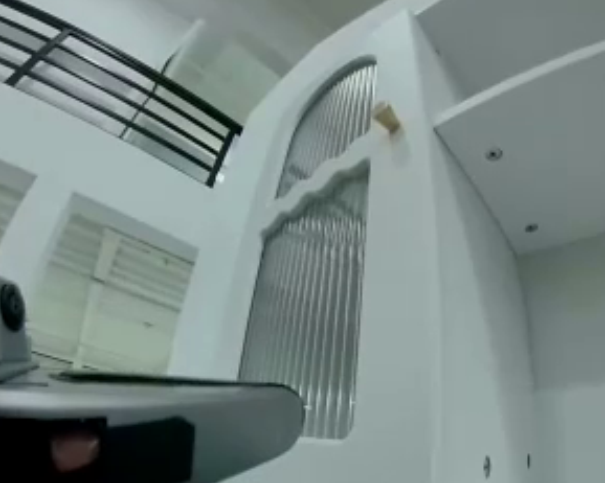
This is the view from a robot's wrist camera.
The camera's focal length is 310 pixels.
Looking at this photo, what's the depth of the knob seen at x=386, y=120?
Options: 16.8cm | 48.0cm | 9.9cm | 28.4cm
28.4cm
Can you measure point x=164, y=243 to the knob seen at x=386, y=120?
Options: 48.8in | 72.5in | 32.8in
72.5in
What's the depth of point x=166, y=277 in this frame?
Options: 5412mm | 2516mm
2516mm
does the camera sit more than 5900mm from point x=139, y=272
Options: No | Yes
No
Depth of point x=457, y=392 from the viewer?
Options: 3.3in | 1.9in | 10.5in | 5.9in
5.9in
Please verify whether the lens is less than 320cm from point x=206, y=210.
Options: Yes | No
Yes
